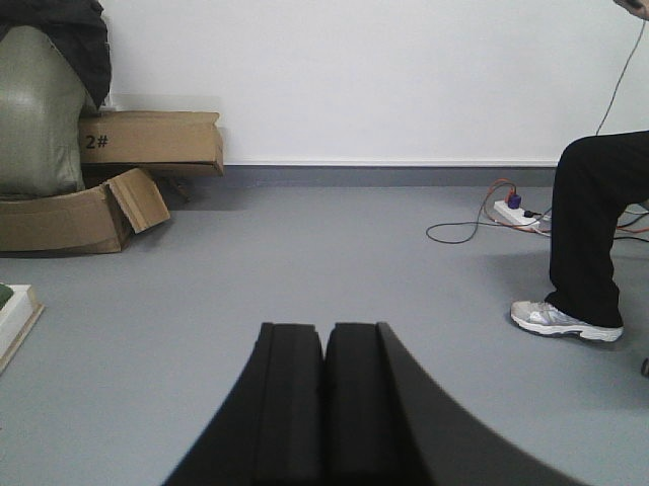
Does the spot at pixel (310,286) appear deeper in the image than the spot at pixel (628,459)? Answer yes or no.
yes
How far off is the spot at pixel (81,53) from whoever took this picture? Tell me briefly.
Depth: 181 cm.
Depth to the spot at pixel (376,256), please. Tell me briefly.
It's roughly 186 cm from the lens.
In terms of depth, which comes first from the camera: the spot at pixel (362,222) or the spot at pixel (283,299)? Tell me briefly.
The spot at pixel (283,299) is nearer.
What depth would a depth sensor at the camera report for the spot at pixel (537,158)? Tell me briefly.
That's 234 cm.
The spot at pixel (376,256) is how far from the spot at pixel (310,286)? Tell me briefly.
roughly 31 cm
I'm wondering how far the spot at pixel (537,158) is from the spot at pixel (81,53). Tell me briefly.
They're about 195 cm apart.
distance the spot at pixel (628,459) and the spot at pixel (362,222)
Tell me briefly.
That's roughly 121 cm.
